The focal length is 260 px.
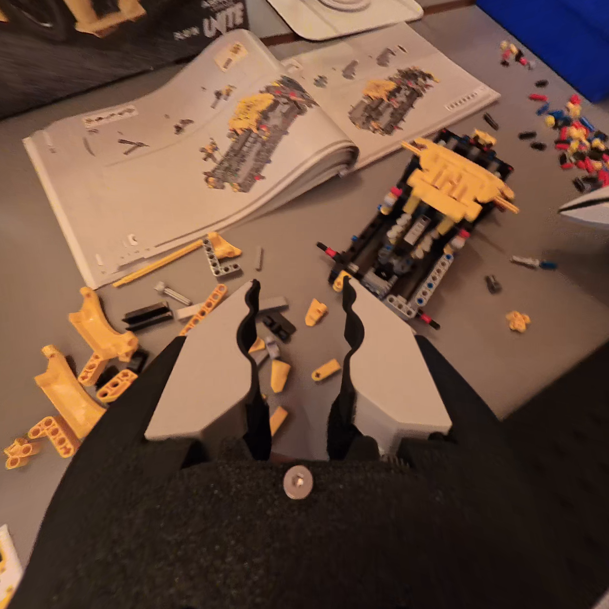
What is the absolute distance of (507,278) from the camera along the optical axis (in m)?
0.249

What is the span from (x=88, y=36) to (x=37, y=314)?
27.6cm

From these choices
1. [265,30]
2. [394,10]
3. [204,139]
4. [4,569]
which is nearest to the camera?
[4,569]

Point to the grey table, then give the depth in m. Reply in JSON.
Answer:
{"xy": [461, 356], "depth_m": 0.218}

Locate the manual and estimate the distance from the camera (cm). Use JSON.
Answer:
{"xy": [204, 158], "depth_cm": 25.8}

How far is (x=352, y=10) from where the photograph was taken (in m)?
0.382

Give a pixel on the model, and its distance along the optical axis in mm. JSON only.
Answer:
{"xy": [425, 231], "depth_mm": 218}

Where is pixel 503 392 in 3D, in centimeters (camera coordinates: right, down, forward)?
(16.4, 7.3, 21.0)

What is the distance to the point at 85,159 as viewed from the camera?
250mm

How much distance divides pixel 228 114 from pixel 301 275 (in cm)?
18.5

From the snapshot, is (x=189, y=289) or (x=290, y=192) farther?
(x=290, y=192)

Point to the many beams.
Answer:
(202, 311)

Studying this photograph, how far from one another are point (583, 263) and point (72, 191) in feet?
1.662

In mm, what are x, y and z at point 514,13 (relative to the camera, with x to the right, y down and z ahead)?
(321, -445, 391)

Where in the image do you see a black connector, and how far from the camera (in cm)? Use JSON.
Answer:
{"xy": [280, 324], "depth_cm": 20.6}

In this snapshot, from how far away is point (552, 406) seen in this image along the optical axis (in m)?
0.196

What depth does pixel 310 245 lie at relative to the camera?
0.242 m

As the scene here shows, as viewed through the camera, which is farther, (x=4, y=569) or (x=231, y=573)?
(x=4, y=569)

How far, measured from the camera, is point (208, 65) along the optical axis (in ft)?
0.895

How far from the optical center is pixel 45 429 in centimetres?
16.6

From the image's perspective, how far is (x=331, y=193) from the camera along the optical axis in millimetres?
265

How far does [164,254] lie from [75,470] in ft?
0.660
